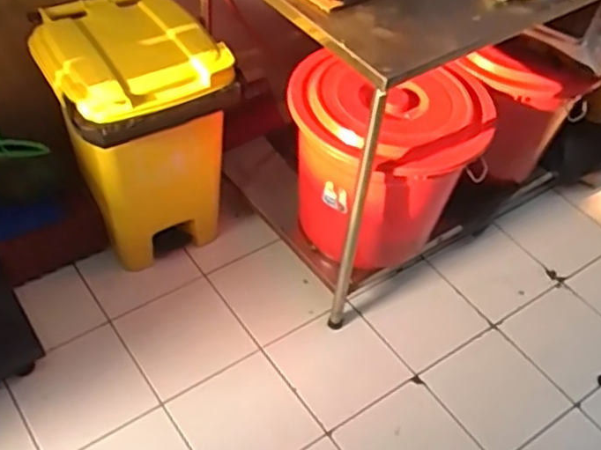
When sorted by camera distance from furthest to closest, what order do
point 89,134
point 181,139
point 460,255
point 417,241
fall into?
point 460,255 > point 417,241 > point 181,139 > point 89,134

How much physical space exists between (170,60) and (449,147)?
65.9 cm

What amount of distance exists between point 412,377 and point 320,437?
1.000 feet

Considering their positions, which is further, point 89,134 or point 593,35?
point 593,35

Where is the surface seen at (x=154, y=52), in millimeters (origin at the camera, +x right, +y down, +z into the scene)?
(-331, -391, 1579)

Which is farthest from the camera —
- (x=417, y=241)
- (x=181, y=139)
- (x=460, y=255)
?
(x=460, y=255)

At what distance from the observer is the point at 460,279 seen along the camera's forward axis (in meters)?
1.99

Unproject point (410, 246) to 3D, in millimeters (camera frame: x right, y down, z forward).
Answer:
(287, 55, 1805)

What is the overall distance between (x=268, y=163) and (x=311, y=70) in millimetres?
394

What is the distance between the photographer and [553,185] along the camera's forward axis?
2.22 m

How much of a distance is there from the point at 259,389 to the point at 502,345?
67.0 centimetres

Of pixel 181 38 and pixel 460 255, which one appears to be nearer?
pixel 181 38

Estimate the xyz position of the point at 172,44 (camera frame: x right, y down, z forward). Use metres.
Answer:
(-0.290, -0.408, 1.577)

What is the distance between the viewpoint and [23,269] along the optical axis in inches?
71.31

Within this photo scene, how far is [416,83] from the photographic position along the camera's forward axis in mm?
1702

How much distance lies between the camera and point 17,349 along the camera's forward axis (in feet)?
5.35

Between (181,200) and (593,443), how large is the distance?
1207mm

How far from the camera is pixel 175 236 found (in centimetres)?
188.7

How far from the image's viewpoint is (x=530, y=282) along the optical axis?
2.02 m

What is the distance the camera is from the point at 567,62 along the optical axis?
1777 mm

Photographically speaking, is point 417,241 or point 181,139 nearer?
point 181,139

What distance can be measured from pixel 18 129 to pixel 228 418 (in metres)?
0.88

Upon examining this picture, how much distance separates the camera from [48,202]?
1.80 meters
